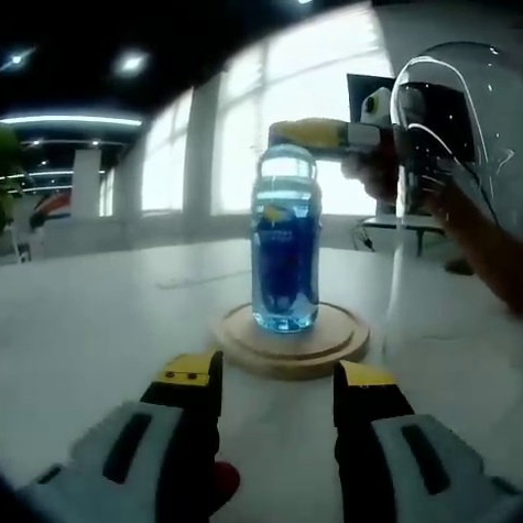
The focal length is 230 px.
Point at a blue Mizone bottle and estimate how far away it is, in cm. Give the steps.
Pixel: (286, 198)
Opposite edges: (252, 238), (318, 238)
Size in pixels = 318 - 252 = 66 px
Physical size ~ 6.2 cm
Depth = focal length * physical size / size in pixels = 230 * 6.2 / 66 = 21.6 cm
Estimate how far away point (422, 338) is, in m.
0.23
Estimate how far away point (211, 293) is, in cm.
40.0
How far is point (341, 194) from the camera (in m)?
1.39
